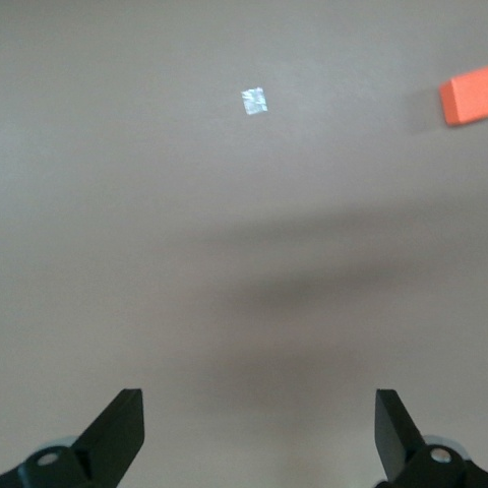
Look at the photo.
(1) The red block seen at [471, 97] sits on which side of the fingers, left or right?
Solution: right
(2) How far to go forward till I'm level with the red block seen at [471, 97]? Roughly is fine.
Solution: 29 cm
